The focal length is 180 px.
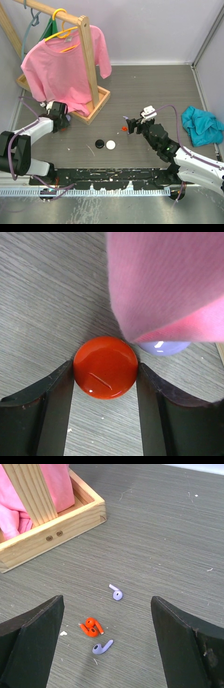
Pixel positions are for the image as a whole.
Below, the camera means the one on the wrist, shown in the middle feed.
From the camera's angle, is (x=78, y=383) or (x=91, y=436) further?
(x=91, y=436)

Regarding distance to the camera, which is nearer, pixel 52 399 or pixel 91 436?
pixel 52 399

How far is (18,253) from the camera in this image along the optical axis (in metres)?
0.121

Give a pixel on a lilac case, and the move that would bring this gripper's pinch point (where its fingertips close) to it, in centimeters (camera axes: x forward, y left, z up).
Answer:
[164, 347], offset (-2.2, -4.3, 1.5)

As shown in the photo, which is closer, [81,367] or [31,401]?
[31,401]

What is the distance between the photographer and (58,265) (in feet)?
0.410

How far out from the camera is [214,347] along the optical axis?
0.152 m

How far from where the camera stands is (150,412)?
3.78 inches

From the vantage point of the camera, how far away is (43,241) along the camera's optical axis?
0.393ft

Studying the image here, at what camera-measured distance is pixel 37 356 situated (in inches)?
5.72

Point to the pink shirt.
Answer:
(181,283)

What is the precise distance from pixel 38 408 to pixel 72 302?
8.5 centimetres

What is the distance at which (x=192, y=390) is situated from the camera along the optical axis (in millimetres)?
164

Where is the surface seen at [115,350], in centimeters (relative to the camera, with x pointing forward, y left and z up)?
(12.9, -0.2, -0.5)

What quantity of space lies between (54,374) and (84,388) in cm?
3.1

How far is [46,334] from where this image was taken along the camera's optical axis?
0.140 m

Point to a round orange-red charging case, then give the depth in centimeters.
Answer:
(105, 367), 12.8 centimeters

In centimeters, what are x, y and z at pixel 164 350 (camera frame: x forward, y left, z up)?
(12.9, -3.6, -0.4)

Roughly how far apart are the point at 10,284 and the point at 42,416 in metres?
0.100
